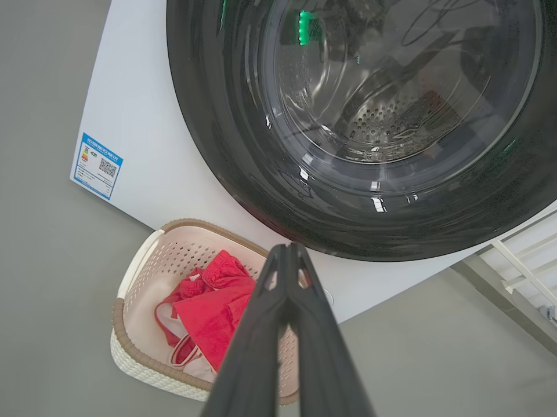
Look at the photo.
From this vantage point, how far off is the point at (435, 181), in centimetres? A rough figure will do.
about 33 centimetres
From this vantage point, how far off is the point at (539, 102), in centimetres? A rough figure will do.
about 25 centimetres
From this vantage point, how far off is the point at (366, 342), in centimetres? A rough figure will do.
about 65 centimetres
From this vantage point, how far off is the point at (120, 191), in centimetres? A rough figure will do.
about 46 centimetres
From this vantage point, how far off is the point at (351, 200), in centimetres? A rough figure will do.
about 36 centimetres
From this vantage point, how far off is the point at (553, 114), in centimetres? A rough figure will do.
about 25 centimetres
